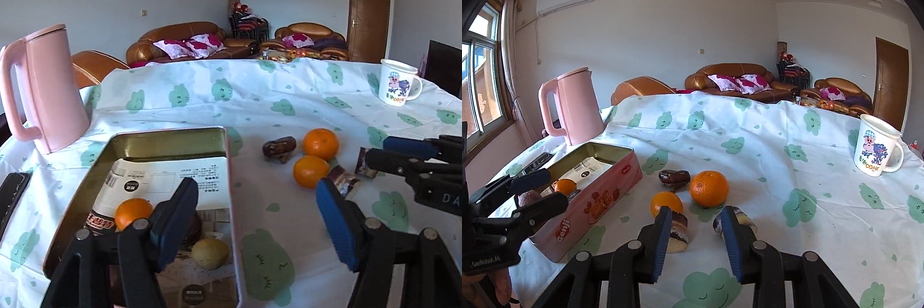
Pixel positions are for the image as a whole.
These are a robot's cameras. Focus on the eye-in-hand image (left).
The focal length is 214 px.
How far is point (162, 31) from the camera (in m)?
2.54
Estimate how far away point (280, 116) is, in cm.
37.1
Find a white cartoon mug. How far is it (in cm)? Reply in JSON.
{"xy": [398, 83], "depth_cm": 40.5}
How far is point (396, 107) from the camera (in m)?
0.43
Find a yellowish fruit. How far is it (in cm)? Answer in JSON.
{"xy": [210, 252], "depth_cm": 13.0}
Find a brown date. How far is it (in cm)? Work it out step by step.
Location: (278, 146)
Endpoints: (264, 155), (296, 146)
Size in the image = √((296 − 264)² + (155 − 146)²) = 33 px
True size ≈ 4.0 cm
Depth = focal length × true size / size in the image = 214 × 4.0 / 33 = 25.9 cm
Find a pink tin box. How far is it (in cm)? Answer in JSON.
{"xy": [215, 286], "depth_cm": 12.5}
